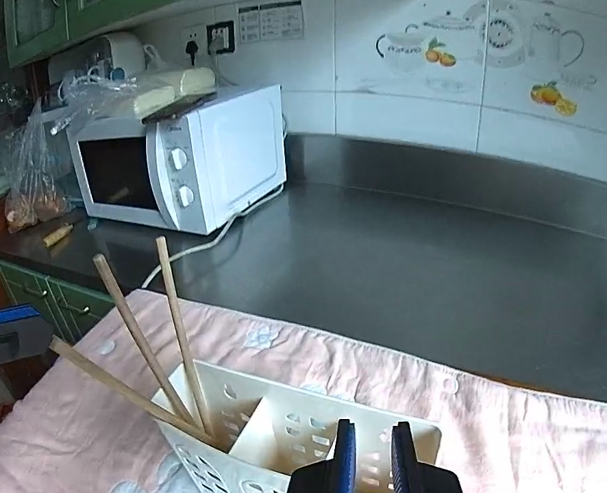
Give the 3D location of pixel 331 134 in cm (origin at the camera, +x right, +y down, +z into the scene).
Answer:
(6.0, -27.3, 100.0)

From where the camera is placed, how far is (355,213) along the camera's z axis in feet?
2.87

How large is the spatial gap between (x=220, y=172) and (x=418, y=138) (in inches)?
17.11

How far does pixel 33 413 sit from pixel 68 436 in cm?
8.3

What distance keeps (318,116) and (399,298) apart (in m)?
0.57

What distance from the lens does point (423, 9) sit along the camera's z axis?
2.510 feet

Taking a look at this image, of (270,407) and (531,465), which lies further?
(531,465)

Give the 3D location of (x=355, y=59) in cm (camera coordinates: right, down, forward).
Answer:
(10.2, -42.7, 88.7)

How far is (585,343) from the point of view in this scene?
1.586 ft

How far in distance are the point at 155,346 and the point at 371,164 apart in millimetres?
645

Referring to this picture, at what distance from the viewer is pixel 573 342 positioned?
19.24 inches

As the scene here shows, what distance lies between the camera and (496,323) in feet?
1.76

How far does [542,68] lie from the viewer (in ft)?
2.31

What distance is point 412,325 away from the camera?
548mm

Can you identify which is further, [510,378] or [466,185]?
[466,185]

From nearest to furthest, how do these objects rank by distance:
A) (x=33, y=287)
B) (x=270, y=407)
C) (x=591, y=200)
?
(x=270, y=407), (x=591, y=200), (x=33, y=287)

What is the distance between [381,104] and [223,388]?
2.555 feet

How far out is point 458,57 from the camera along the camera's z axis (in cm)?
77.9

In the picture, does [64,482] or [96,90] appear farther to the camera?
[96,90]

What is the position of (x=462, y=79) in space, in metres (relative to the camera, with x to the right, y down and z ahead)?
(0.315, -0.367, 0.797)

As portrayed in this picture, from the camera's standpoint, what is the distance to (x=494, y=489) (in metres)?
0.31

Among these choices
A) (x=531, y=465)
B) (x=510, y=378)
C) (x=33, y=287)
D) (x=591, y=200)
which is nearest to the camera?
(x=531, y=465)

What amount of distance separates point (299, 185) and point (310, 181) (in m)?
0.04
